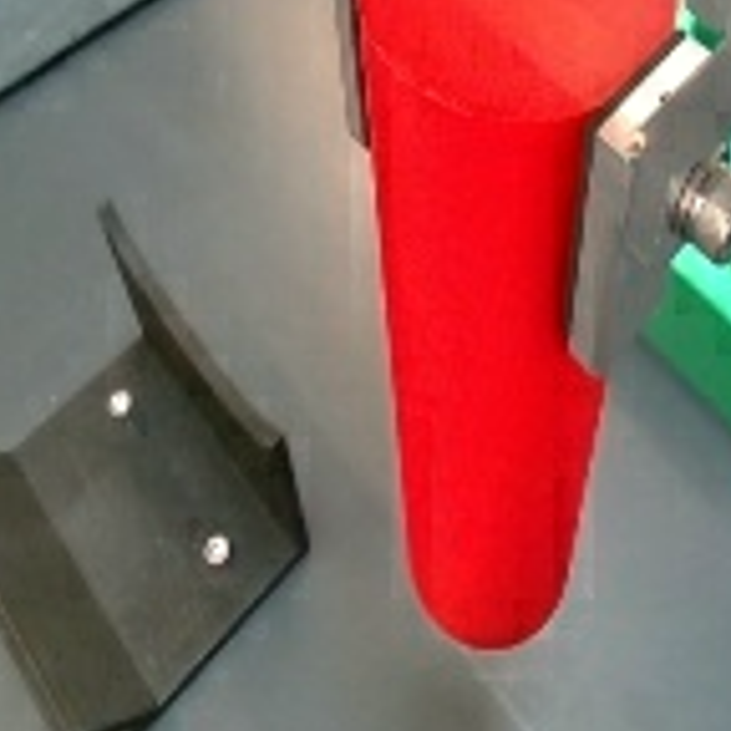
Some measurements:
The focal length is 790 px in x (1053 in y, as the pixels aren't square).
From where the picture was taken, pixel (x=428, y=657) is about 13 inches away.
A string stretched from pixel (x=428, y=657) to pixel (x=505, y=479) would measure 7 inches.
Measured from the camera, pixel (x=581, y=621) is 13 inches away.
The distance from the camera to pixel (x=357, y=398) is 15 inches.
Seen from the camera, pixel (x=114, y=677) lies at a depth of 12 inches.
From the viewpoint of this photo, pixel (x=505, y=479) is 7 inches away.
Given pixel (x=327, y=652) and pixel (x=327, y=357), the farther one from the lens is pixel (x=327, y=357).
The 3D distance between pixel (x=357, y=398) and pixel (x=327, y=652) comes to 4 inches.
